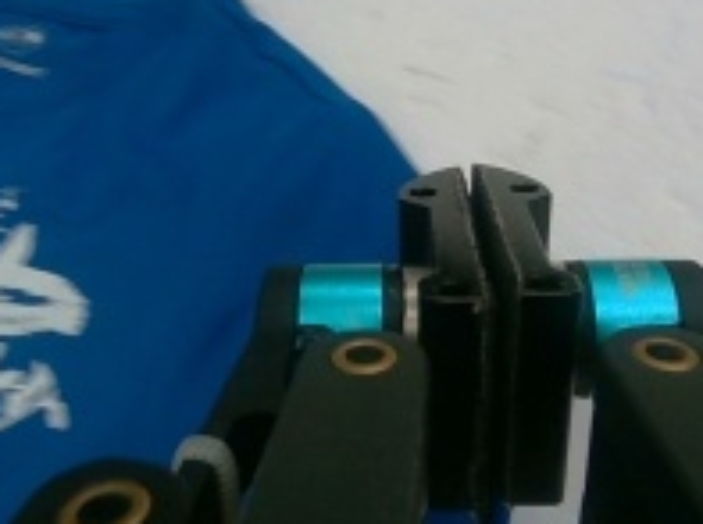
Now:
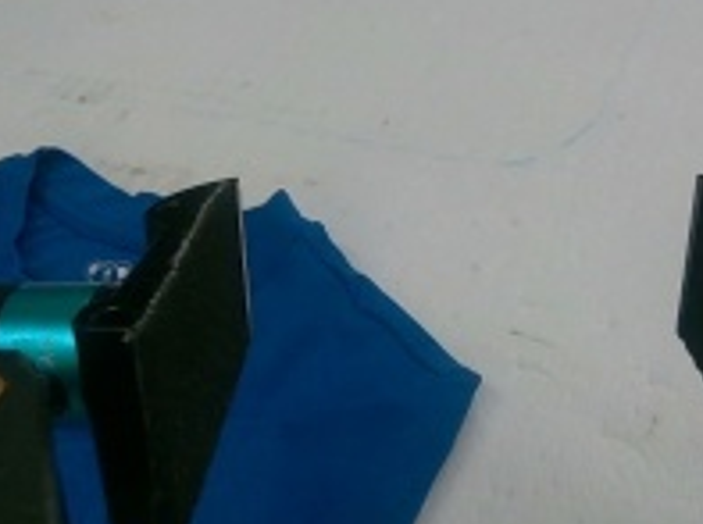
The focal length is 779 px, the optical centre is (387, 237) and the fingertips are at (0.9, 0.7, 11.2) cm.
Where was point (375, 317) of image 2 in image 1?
[275, 62]
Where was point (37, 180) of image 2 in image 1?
out of view
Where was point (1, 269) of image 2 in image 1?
out of view
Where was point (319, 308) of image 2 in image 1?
[224, 60]
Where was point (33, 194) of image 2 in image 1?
out of view
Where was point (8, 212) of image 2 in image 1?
out of view
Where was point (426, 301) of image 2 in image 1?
[328, 47]
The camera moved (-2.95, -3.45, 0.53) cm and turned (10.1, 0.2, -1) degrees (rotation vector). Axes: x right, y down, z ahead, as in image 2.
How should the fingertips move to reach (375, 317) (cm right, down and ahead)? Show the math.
In image 1: (275, 62)
Lens distortion: small
Without the rotation = (275, 62) rotated by (-10.1, -0.2, 1) degrees = (277, 200)
Shift in y = 200 − 317 = -117 px
Pixels from centre = 200 − 237 = -37 px
Depth = (focal length × move down − pixels from centre × move ahead) ÷ shift = (779 × (-3.45) − (-37) × 0.53) ÷ (-117) = (-2687.55 − (-19.61)) ÷ (-117) = -2667.94 ÷ (-117) = 22.8 cm
Right of the camera = (x − centre x) × depth ÷ focal length = (375 − 387) × 22.8 ÷ 779 = -0.4 cm
Down from the camera = (y − centre y) × depth ÷ focal length = (317 − 237) × 22.8 ÷ 779 = 2.3 cm
Offset = (right, down, depth) − fingertips = (-0.4, 2.3, 22.8) − (0.9, 0.7, 11.2) = (-1.3, 1.6, 11.6) cm
Is that point where the fingertips would close? no
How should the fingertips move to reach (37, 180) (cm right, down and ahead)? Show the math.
In image 1: out of view, so can't triangulate
Depth by eye ≈ 30.4 cm
Right of the camera ≈ -13.8 cm
Down from the camera ≈ -2.3 cm
Offset = (right, down, depth) − fingertips = (-13.8, -2.3, 30.4) − (0.9, 0.7, 11.2) = (-14.7, -3.0, 19.2) cm
Is that point where the fingertips would close? no
